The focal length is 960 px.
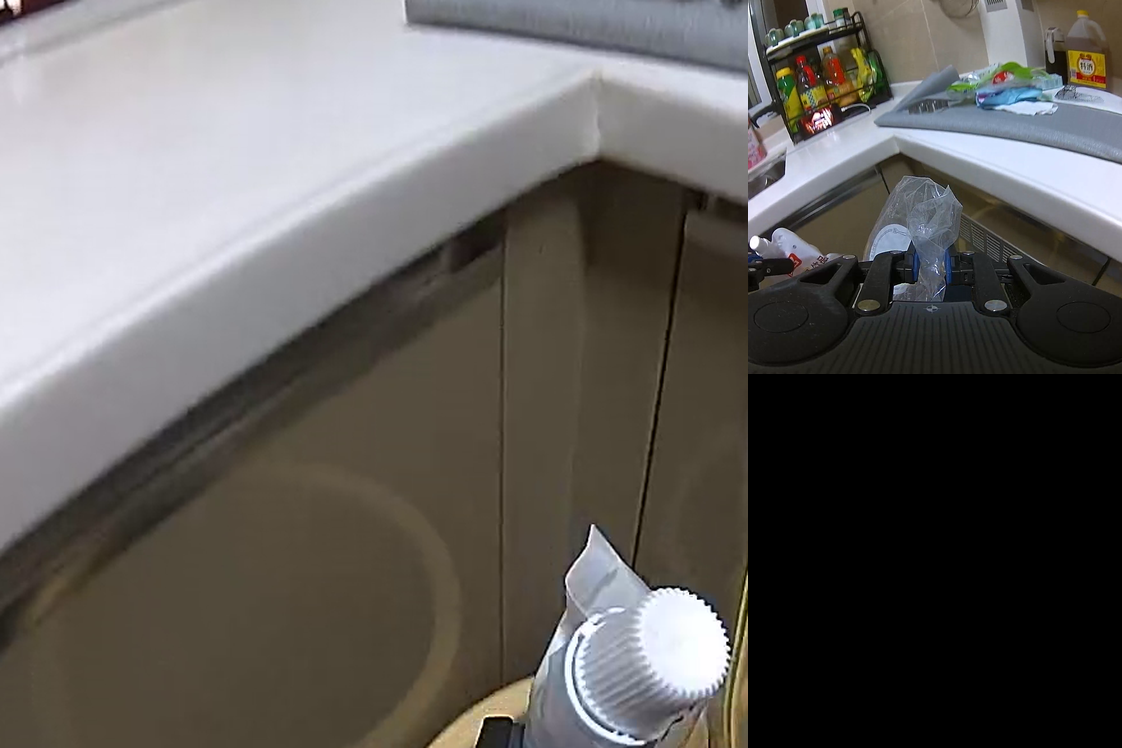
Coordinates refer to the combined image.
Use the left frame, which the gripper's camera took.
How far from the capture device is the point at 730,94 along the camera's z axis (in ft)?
1.14

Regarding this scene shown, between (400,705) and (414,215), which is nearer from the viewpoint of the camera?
(414,215)

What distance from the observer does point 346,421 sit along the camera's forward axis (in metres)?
0.34

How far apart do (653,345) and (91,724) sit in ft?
0.99

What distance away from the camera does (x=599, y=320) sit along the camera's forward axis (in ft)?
1.49

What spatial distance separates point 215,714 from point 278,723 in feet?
0.15

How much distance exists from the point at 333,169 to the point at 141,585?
14.2 centimetres

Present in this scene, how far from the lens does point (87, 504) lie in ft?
0.86

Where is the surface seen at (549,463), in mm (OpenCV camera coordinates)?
(91, 46, 488)

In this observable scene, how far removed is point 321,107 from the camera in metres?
0.35

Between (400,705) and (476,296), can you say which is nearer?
(476,296)

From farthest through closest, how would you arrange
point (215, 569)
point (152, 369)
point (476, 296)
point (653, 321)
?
point (653, 321), point (476, 296), point (215, 569), point (152, 369)

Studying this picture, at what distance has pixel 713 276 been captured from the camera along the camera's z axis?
39.8cm

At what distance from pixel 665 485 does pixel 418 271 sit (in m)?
0.21

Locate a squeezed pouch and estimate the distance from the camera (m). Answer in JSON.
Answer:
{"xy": [597, 743], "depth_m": 0.108}

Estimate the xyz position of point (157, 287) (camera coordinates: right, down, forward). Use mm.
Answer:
(-59, -24, 252)

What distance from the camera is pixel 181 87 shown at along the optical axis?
15.42 inches

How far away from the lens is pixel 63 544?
0.26 m
